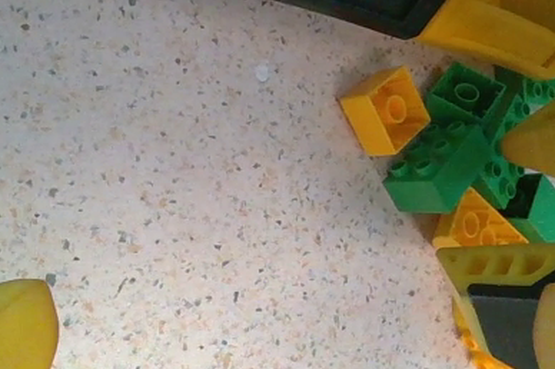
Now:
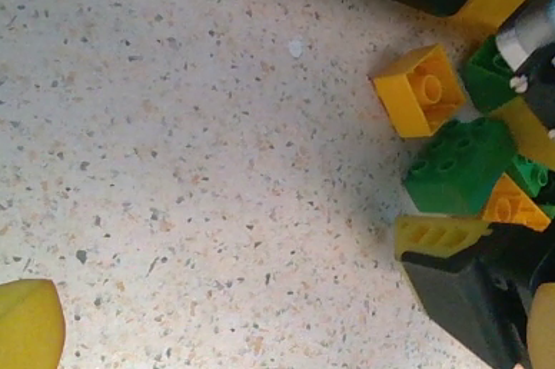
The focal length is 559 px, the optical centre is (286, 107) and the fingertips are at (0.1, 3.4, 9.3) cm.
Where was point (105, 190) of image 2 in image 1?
[73, 216]
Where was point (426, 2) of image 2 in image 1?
[389, 25]
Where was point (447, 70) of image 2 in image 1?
[412, 90]
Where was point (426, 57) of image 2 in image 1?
[391, 78]
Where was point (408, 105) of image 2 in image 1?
[373, 124]
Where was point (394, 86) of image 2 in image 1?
[360, 106]
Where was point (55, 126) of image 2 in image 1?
[23, 155]
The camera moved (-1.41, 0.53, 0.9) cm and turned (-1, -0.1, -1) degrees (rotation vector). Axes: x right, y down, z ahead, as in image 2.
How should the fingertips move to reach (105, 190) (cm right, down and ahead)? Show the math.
Same point in image 1: (73, 216)
Lens distortion: small
Corrected for the turn = (73, 216) rotated by (1, 0.1, 1) degrees = (73, 202)
Parallax in x = 73 - 105 = -32 px
Pixels from centre = 73 - 286 = -213 px
Depth = (focal length × move right - pixels from centre × move ahead) / parallax = (559 × (-1.41) - (-213) × 0.9) / (-32) = (-788.19 - (-191.7)) / (-32) = -596.49 / (-32) = 18.6 cm
Right of the camera = (x - centre x) × depth / focal length = (105 - 286) × 18.6 / 559 = -6.0 cm
Down from the camera = (y - centre y) × depth / focal length = (190 - 107) × 18.6 / 559 = 2.8 cm
From the fingertips = (right, down, depth) - fingertips = (-6.0, 2.8, 18.6) - (0.1, 3.4, 9.3) = (-6.1, -0.6, 9.3) cm
Between the fingers? no
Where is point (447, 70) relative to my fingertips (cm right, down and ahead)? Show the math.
Same point in image 1: (412, 90)
Lens distortion: small
Corrected for the turn = (412, 90) rotated by (1, 0.1, 1) degrees = (413, 82)
Parallax in x = 413 - 447 = -34 px
Pixels from centre = 413 - 286 = 127 px
Depth = (focal length × move right - pixels from centre × move ahead) / parallax = (559 × (-1.41) - 127 × 0.9) / (-34) = (-788.19 - 114.3) / (-34) = -902.49 / (-34) = 26.5 cm
Right of the camera = (x - centre x) × depth / focal length = (447 - 286) × 26.5 / 559 = 7.6 cm
Down from the camera = (y - centre y) × depth / focal length = (70 - 107) × 26.5 / 559 = -1.8 cm
From the fingertips = (right, down, depth) - fingertips = (7.6, -1.8, 26.5) - (0.1, 3.4, 9.3) = (7.5, -5.2, 17.2) cm
Between the fingers? no
